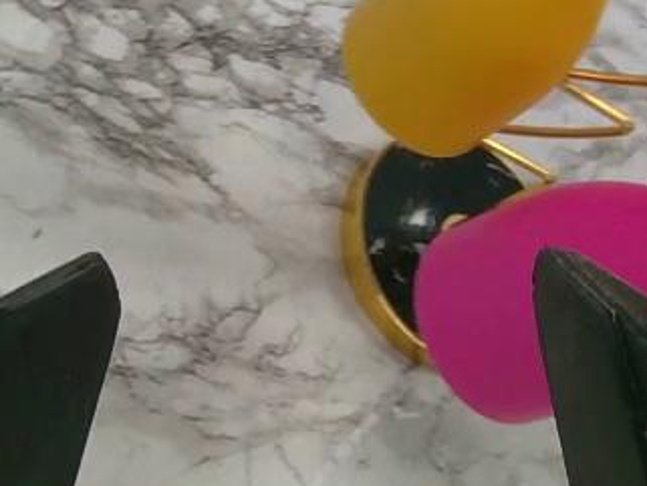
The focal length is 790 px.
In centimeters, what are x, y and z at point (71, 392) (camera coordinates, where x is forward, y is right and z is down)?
(12.9, -3.9, 2.3)

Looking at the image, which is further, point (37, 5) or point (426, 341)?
point (37, 5)

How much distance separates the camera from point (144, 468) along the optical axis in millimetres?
378

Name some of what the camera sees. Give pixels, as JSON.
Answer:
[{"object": "pink glass", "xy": [637, 234]}]

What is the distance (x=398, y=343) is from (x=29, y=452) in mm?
357

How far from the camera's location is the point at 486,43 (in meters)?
0.275

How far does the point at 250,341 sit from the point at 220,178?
0.091 meters

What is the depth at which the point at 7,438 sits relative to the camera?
4.19 inches

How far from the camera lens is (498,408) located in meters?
0.295

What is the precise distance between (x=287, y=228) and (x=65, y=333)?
0.329 metres

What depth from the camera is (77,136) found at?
40.8 centimetres

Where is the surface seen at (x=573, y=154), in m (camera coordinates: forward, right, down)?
(0.597, 0.193, -0.068)

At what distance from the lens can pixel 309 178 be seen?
1.543ft

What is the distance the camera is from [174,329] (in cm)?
40.4

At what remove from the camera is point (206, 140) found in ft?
1.456

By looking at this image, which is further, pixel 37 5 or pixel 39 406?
pixel 37 5

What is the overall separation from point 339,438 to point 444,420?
2.79 inches

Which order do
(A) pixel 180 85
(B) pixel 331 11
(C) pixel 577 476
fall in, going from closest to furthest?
(C) pixel 577 476
(A) pixel 180 85
(B) pixel 331 11
